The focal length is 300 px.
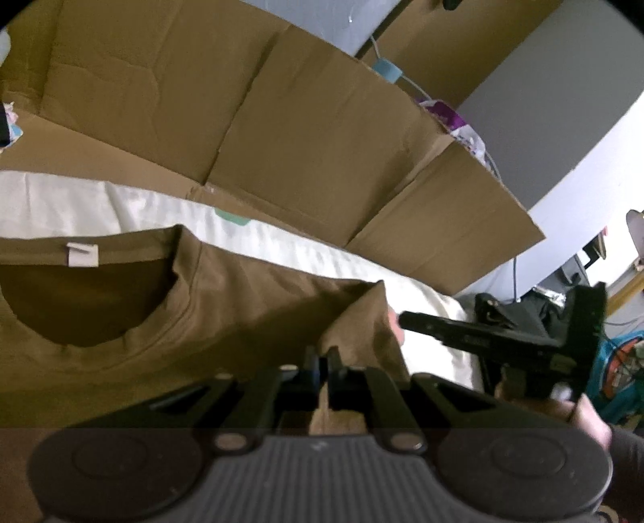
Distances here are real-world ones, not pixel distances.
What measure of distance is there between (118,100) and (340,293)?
0.364m

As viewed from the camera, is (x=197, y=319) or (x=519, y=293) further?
(x=519, y=293)

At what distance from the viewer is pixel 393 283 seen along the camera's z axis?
0.397m

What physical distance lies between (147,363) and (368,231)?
31.1 cm

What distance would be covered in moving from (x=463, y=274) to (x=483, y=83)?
46.6cm

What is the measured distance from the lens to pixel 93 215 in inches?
7.42

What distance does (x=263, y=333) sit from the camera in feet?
0.790

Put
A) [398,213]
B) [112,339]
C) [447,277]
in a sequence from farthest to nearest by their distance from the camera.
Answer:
[447,277]
[398,213]
[112,339]

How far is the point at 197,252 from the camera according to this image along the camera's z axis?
0.224 metres

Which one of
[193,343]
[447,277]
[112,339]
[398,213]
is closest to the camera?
[112,339]

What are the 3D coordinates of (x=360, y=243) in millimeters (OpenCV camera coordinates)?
(54, -54, 406)

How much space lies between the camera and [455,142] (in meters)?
0.274

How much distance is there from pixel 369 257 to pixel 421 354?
0.517 ft

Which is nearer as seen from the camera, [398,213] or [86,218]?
[86,218]

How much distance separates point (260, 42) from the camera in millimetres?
224

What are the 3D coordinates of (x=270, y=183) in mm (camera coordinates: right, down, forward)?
(-62, -121, 344)

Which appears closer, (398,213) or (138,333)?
(138,333)

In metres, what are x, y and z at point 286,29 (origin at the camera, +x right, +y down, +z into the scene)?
(-0.035, -0.255, 0.214)

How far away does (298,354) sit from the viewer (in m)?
0.247

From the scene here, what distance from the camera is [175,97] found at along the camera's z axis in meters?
0.259

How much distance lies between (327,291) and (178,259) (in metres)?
0.155

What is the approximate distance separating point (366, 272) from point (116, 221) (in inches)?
11.55

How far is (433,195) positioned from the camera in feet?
1.095
